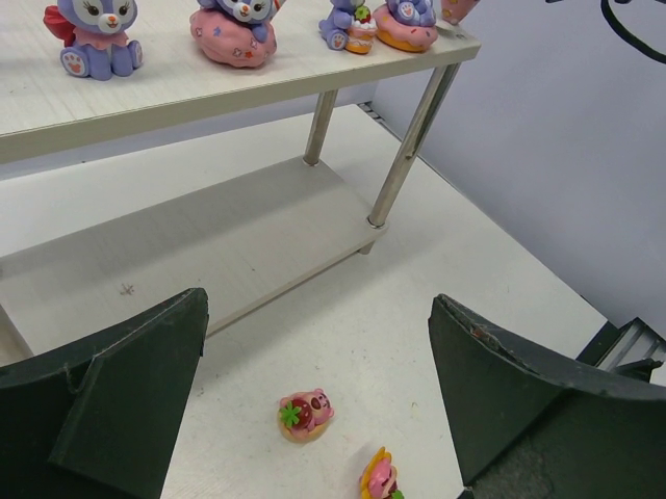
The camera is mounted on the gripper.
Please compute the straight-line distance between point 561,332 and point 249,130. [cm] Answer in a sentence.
The distance is about 67.2 centimeters.
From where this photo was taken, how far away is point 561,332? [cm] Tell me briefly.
Depth: 66.6 centimeters.
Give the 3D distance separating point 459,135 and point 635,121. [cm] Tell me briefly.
Around 31.2 centimeters, point to point.
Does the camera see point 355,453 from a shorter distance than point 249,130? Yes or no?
Yes.
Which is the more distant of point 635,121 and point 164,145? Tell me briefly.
Looks like point 164,145.
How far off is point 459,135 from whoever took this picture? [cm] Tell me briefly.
Approximately 85.8 centimeters.
